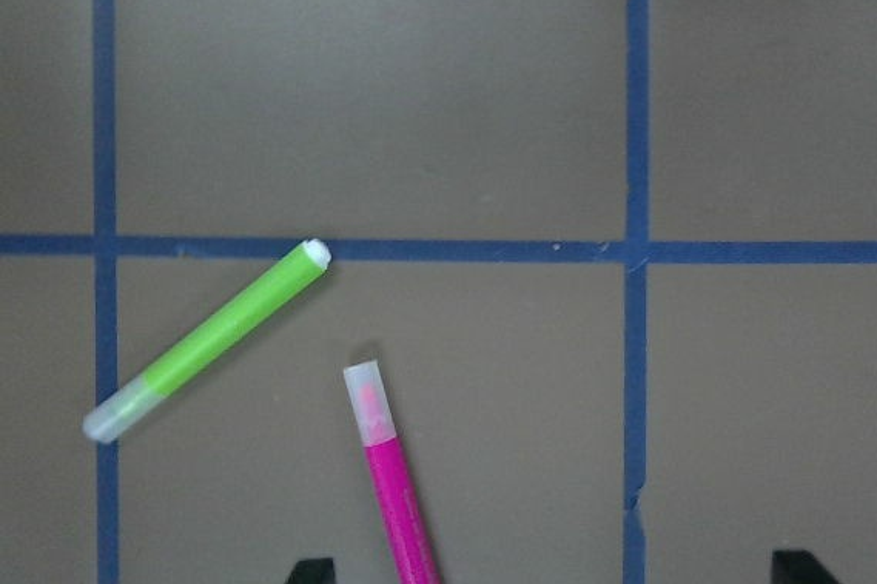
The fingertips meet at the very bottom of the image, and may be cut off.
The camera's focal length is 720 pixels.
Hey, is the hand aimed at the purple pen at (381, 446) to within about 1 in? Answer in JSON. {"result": false}
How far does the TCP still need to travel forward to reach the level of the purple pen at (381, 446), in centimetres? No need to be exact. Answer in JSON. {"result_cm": 15}
